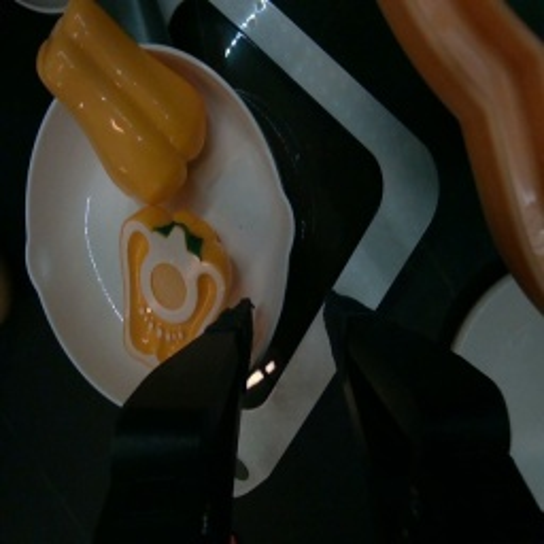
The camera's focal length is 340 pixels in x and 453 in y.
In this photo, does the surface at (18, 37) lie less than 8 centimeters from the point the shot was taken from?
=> no
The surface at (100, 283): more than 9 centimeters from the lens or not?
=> yes
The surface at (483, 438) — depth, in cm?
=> 7.1 centimeters
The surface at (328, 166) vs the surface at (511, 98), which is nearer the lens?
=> the surface at (511, 98)
